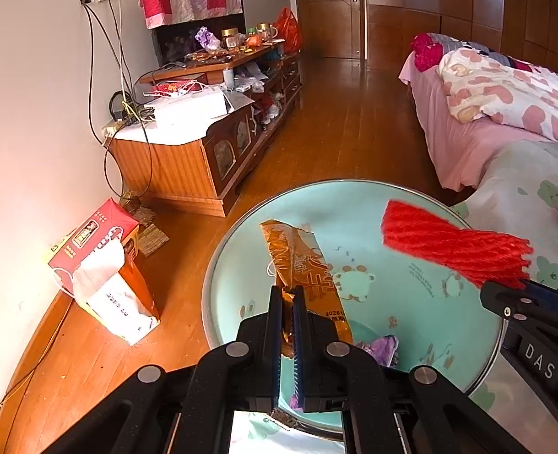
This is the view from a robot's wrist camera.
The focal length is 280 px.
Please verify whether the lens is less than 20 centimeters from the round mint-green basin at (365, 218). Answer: No
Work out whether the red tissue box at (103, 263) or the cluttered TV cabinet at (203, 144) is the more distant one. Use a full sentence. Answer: For the red tissue box at (103, 263) versus the cluttered TV cabinet at (203, 144), the deeper object is the cluttered TV cabinet.
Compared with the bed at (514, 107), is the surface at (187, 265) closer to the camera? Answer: No
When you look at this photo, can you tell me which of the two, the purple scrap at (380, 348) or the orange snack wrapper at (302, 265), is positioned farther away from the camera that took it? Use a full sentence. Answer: In terms of distance to the camera, between the purple scrap at (380, 348) and the orange snack wrapper at (302, 265) the larger belongs to the purple scrap.
